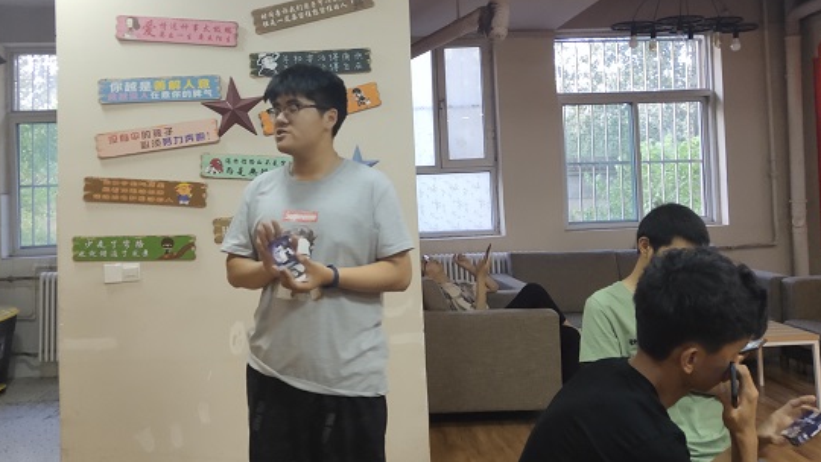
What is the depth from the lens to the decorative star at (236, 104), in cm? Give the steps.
Edges: (202, 102), (260, 102)
True size parallel to the image plane ≈ 27.8 cm
Apparent size = 260 − 202 = 58 px
Focal length ≈ 730 px
Depth = focal length × true size ÷ apparent size = 730 × 27.8 ÷ 58 = 349.9 cm
